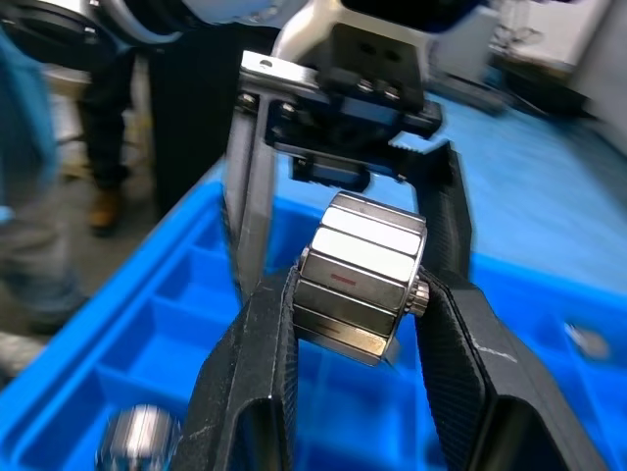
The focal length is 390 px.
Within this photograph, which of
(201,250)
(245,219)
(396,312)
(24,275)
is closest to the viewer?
(396,312)

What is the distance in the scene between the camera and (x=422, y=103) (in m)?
0.122

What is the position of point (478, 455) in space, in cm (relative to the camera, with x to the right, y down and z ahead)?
(2.8, 3.6, 6.2)

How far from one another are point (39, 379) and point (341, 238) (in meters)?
0.138

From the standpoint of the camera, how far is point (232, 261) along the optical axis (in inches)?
4.90

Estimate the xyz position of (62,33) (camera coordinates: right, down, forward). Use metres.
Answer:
(-0.159, -0.132, 0.247)

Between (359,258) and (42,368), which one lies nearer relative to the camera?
(359,258)

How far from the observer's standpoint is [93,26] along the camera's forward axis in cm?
25.1

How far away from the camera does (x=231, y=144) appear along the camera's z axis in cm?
13.1

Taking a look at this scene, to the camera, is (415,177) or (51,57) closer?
(415,177)

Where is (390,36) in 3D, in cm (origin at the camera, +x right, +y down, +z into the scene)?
(2.9, -6.8, 13.1)

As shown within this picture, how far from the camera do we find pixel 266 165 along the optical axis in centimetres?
13.4

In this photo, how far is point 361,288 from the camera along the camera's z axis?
0.086 metres

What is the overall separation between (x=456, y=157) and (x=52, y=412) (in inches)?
7.16

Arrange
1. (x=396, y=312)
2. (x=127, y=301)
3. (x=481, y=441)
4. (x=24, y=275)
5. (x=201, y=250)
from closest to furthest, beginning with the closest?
(x=481, y=441) → (x=396, y=312) → (x=127, y=301) → (x=201, y=250) → (x=24, y=275)

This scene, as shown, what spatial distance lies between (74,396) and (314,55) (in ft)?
0.539

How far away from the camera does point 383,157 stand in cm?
14.5

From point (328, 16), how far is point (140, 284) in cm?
15.5

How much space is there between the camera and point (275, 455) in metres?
0.062

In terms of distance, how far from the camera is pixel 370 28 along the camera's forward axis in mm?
131

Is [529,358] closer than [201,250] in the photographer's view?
Yes

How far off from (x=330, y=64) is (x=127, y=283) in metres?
0.148

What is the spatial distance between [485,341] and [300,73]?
0.310 ft
